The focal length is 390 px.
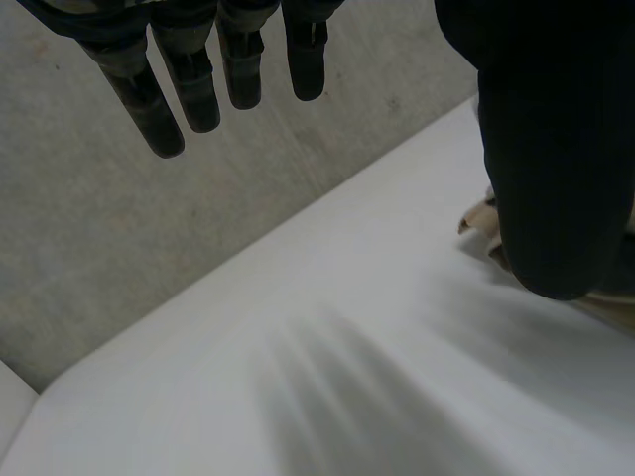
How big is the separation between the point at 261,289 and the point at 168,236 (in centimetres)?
23.8

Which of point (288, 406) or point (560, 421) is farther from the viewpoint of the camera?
point (288, 406)

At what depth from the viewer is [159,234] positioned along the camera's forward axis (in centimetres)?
63.9

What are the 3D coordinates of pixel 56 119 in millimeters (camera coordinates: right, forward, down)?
(-380, 559, -177)

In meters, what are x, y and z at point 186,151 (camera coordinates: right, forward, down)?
(-0.214, 0.629, -0.146)

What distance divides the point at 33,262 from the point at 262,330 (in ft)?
1.38

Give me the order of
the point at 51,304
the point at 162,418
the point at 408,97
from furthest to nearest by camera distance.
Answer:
the point at 408,97 > the point at 51,304 > the point at 162,418

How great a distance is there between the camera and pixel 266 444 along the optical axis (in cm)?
26.3

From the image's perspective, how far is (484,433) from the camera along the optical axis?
19.5 centimetres

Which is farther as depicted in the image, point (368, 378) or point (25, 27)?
point (25, 27)

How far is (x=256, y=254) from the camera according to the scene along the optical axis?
2.070 ft

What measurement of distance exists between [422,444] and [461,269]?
15.6cm

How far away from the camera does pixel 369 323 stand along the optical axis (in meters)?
0.32

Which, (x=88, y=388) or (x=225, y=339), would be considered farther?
(x=88, y=388)

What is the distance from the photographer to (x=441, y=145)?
0.63 m

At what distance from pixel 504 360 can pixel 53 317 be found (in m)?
0.65

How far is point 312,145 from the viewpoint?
0.70 m

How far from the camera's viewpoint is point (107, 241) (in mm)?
614

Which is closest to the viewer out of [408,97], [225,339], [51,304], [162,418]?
[162,418]

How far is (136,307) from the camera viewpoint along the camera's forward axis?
2.127 feet

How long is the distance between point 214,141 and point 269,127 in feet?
0.32

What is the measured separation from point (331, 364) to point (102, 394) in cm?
33.6

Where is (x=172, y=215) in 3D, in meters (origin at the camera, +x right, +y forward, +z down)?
(-0.241, 0.641, -0.042)
